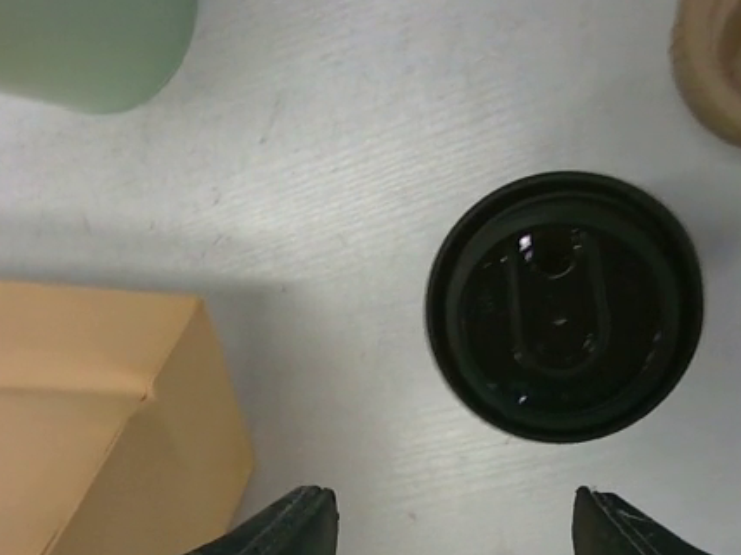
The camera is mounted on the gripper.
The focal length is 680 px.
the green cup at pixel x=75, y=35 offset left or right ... 0.138 m to the left.
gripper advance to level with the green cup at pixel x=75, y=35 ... 0.176 m.
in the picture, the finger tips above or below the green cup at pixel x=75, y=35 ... Below.
